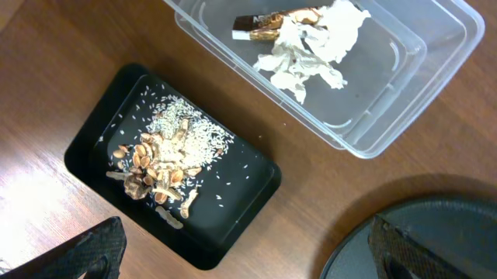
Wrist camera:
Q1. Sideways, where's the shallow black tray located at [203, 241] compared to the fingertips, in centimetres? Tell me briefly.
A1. 7.2 cm to the left, more or less.

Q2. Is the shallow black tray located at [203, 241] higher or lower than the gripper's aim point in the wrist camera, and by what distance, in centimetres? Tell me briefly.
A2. 23.8 cm down.

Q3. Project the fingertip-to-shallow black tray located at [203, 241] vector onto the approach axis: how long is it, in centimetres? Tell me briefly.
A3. Looks like 20.9 cm.

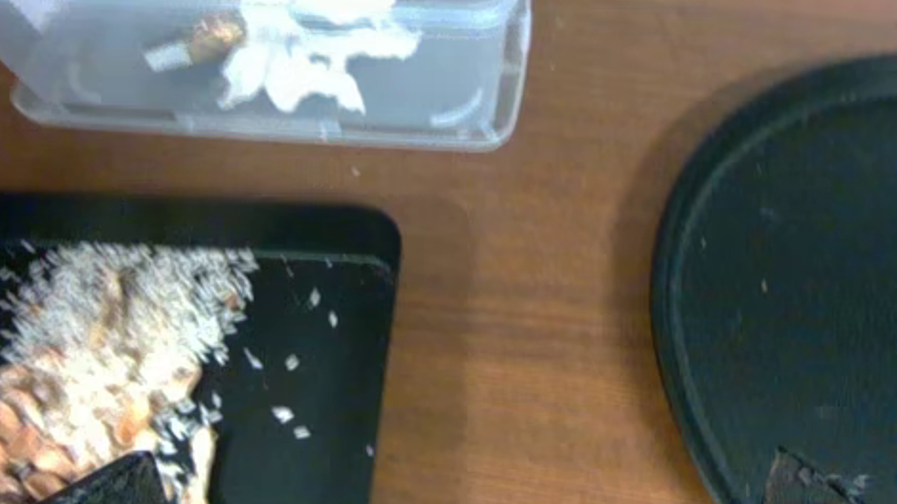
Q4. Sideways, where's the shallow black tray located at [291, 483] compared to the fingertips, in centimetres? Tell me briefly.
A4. 8.3 cm to the left, more or less.

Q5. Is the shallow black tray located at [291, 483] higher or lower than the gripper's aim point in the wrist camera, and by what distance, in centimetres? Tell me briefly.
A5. 14.5 cm down.

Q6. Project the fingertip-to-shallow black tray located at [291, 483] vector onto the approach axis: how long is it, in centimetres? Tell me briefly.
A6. Looks like 14.1 cm.

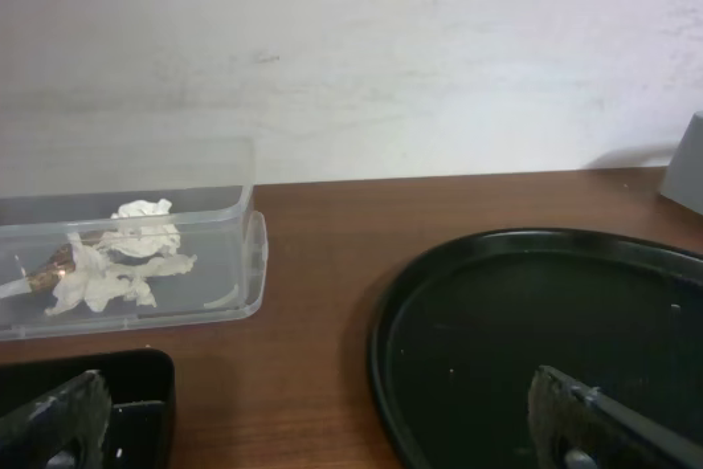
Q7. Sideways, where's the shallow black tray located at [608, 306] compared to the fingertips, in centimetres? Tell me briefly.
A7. 25.3 cm to the right, more or less.

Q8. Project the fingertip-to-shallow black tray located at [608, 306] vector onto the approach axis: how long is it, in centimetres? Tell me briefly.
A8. Looks like 24.5 cm.

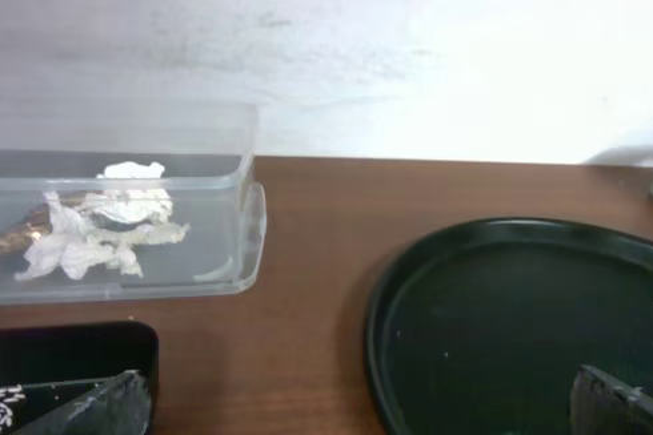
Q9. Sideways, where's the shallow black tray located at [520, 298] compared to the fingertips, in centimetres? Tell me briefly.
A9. 13.9 cm to the right, more or less.

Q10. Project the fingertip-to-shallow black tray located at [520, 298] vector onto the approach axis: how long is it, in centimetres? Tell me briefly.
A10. Looks like 25.3 cm.

